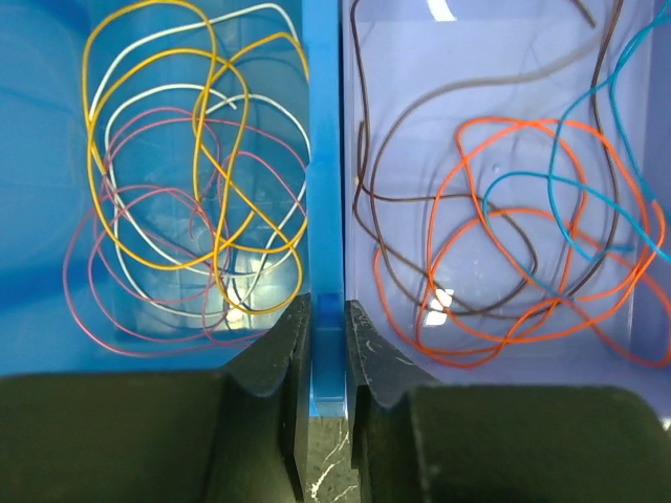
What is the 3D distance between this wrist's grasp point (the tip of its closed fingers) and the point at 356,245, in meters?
0.085

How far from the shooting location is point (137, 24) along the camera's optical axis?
22.4 centimetres

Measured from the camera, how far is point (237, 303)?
24.2 centimetres

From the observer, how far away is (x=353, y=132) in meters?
0.225

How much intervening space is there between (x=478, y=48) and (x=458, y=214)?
88mm

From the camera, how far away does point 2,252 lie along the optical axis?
19.2 cm

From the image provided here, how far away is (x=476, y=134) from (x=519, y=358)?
0.129 meters

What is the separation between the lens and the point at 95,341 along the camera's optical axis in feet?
0.788

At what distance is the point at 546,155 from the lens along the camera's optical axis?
22.0 cm

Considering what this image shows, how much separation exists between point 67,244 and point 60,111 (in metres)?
0.072

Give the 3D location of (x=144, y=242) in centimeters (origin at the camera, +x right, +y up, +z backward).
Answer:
(-11.4, 0.8, -24.1)

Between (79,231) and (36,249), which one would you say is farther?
(79,231)

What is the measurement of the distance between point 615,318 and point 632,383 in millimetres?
35

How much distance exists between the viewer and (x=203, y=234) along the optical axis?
9.38 inches

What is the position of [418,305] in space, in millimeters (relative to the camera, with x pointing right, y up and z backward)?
(47, -29, -233)

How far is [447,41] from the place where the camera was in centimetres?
21.6

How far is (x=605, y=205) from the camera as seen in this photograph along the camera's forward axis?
0.220 meters

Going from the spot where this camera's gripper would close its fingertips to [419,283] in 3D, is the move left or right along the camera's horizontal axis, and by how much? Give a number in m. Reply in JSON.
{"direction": "right", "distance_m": 0.049}

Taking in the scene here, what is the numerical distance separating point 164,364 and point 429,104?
21.4 centimetres

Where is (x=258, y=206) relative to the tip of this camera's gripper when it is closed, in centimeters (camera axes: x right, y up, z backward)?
(-4.3, 4.7, -8.4)

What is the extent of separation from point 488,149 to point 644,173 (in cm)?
8.2

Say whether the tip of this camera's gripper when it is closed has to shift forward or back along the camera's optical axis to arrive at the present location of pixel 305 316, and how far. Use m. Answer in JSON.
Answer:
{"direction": "back", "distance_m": 0.028}

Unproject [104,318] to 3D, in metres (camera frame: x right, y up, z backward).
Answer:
(-0.139, -0.038, -0.243)
